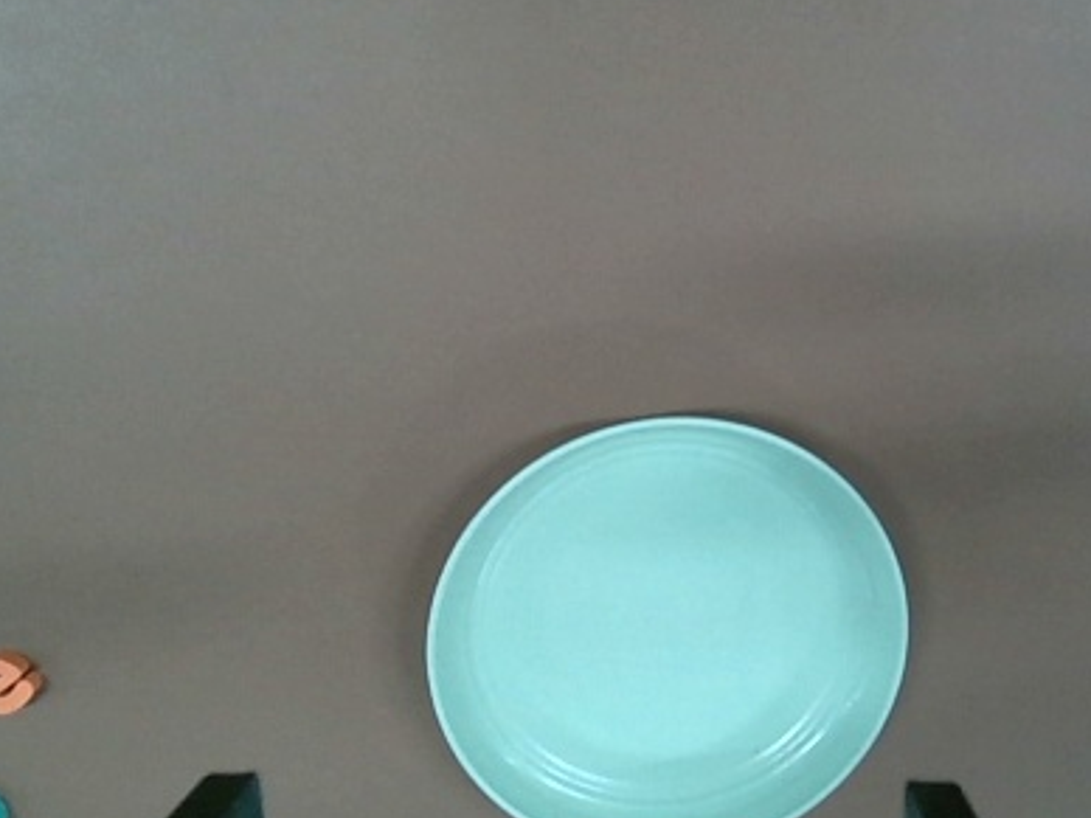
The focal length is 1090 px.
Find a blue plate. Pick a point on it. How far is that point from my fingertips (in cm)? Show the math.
Where the fingertips would meet: pixel (593, 805), depth ≈ 16.4 cm
Blue plate: pixel (667, 636), depth ≈ 46.8 cm
Ahead = object depth - fingertip depth = 46.8 - 16.4 = 30.4 cm
Right of the fingertips ≈ 1.2 cm
Down from the fingertips ≈ 3.8 cm
Straight-line distance = sqrt(ahead^2 + right^2 + down^2) = sqrt(30.4^2 + 1.2^2 + 3.8^2) = 30.7 cm
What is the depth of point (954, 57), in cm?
41.8
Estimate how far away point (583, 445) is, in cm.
42.5
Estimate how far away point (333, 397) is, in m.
0.430
